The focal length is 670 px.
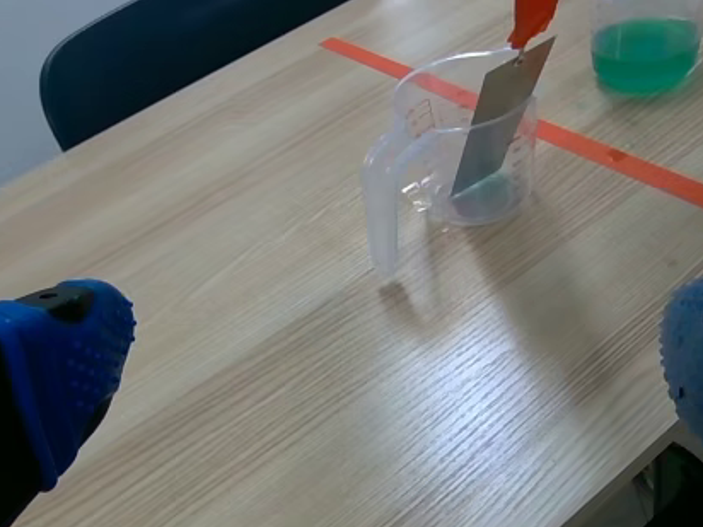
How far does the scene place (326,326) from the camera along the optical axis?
1.359 ft

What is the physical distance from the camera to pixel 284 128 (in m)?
0.607

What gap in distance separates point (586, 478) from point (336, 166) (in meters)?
0.319

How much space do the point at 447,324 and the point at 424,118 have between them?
0.496 feet

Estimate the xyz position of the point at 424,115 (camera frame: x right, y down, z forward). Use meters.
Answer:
(0.049, -0.101, 0.459)

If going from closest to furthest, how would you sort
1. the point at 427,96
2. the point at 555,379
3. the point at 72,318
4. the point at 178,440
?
the point at 72,318 < the point at 555,379 < the point at 178,440 < the point at 427,96

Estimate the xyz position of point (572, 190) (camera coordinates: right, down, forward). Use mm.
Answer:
(148, -49, 451)

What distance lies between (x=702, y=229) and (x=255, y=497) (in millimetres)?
298

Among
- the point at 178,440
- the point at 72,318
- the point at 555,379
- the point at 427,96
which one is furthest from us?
the point at 427,96

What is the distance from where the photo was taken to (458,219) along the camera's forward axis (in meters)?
0.446

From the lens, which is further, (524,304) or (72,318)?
(524,304)

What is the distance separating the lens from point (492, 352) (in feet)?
1.211

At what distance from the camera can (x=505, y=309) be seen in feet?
1.275

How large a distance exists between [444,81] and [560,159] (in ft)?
0.334

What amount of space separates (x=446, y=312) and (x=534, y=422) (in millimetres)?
91

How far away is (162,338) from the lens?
44.3cm

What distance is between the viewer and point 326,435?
1.165 ft

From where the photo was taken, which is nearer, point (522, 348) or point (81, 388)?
point (81, 388)

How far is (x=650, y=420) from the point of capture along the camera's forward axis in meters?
0.317

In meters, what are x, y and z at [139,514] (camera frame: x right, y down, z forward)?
(-0.112, 0.132, 0.347)

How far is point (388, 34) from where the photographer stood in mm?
697

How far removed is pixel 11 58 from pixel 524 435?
1.130 meters
